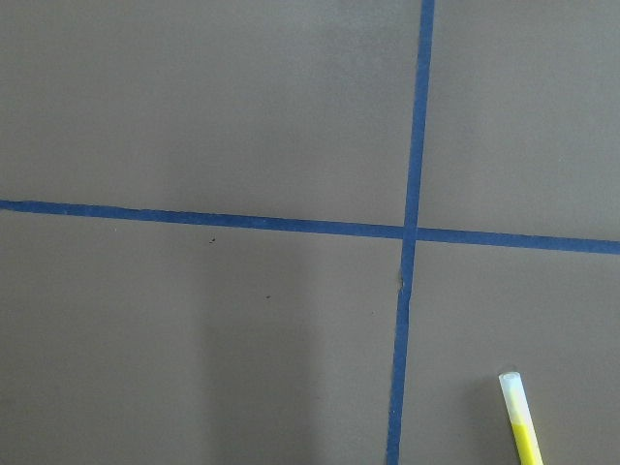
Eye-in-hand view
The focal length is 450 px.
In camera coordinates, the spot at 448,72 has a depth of 351 millimeters.
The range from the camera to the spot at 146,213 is 374 millimeters.
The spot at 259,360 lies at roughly 367 millimeters from the camera.
